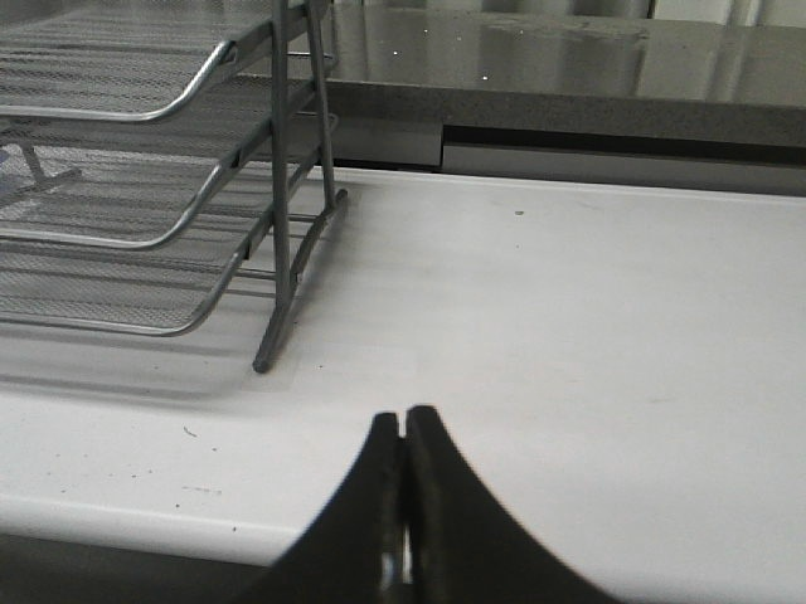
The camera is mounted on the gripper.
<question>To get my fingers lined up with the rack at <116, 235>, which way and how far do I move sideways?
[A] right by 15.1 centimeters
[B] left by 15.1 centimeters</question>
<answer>[B] left by 15.1 centimeters</answer>
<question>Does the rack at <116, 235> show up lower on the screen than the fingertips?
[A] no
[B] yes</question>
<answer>[A] no</answer>
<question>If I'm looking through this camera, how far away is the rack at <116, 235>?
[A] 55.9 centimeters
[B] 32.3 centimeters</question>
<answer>[B] 32.3 centimeters</answer>
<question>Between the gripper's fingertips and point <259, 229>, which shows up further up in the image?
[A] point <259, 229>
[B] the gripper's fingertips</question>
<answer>[A] point <259, 229></answer>
